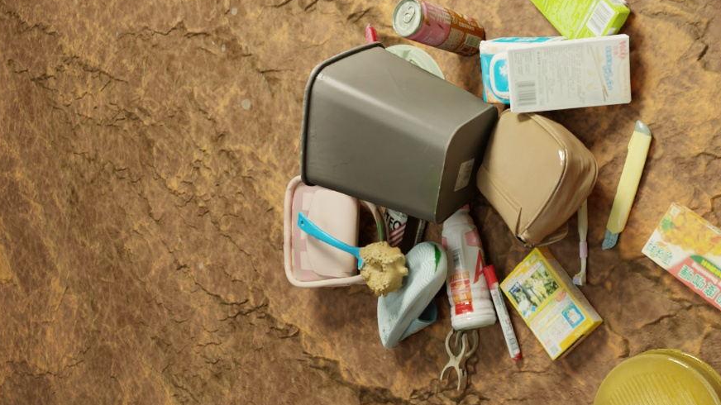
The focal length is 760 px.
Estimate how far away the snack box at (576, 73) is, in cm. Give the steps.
Opposite edges: (508, 78), (629, 66)
True span across the view: about 15.9 cm
Span in the image = sqrt((629 - 508)^2 + (78 - 66)^2) = 122 px
Distance from the camera = focal length * true span / span in the image = 760 * 15.9 / 122 = 99.0 cm
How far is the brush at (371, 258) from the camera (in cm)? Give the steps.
Opposite edges: (300, 212), (393, 292)
True span across the view: about 19.1 cm
Span in the image = sqrt((393 - 300)^2 + (292 - 212)^2) = 123 px
Distance from the camera = focal length * true span / span in the image = 760 * 19.1 / 123 = 118.0 cm
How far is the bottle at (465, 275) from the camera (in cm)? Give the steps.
Opposite edges: (452, 214), (475, 329)
True span across the view: about 17.7 cm
Span in the image = sqrt((475 - 452)^2 + (329 - 214)^2) = 117 px
Distance from the camera = focal length * true span / span in the image = 760 * 17.7 / 117 = 115.0 cm
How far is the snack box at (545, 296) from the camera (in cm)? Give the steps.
Opposite edges: (519, 263), (579, 342)
True span across the view: about 13.9 cm
Span in the image = sqrt((579 - 519)^2 + (342 - 263)^2) = 99 px
Distance from the camera = focal length * true span / span in the image = 760 * 13.9 / 99 = 106.7 cm
